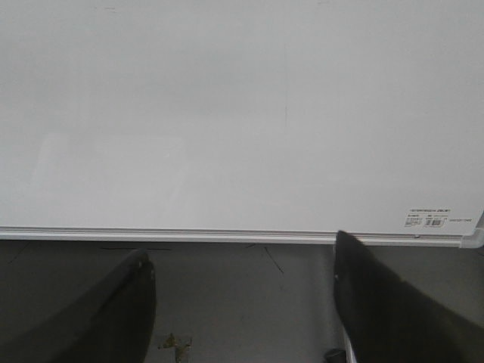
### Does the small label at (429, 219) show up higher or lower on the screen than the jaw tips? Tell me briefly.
The small label at (429, 219) is higher in the 2D image.

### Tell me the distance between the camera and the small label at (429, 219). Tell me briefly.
It's roughly 432 millimetres from the lens.

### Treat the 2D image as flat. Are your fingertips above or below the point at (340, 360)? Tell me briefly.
In the 2D image, the fingertips are above the point at (340, 360).

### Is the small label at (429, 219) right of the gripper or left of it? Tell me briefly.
Right, I think.

